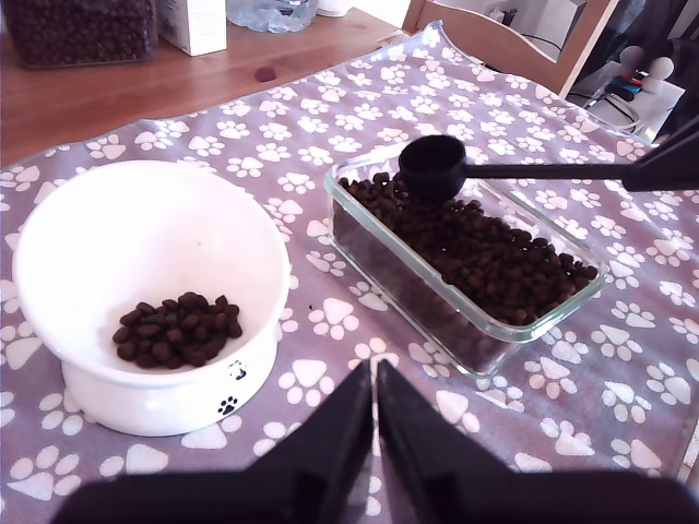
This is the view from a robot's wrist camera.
Where along the depth axis is the spot at pixel (423,76), counting from the camera?
Roughly 0.655 metres
Am I right that the spot at pixel (399,381) is closer to the camera than the spot at pixel (340,453), or not? Yes or no?
No
So how much further back is the spot at pixel (226,265) than the spot at pixel (209,372), then?
Roughly 0.059 metres
How far does the spot at pixel (678,61) lie from the point of view of this shot?
Roughly 1.977 metres
I'd like the distance from the camera to the spot at pixel (532,456).
Roughly 0.287 metres
Between the spot at pixel (678,61) and the spot at pixel (226,265), how far is it?
Roughly 2.320 metres
What's the 3D distance the spot at pixel (399,381) to the spot at pixel (209,372)?
Roughly 0.144 metres
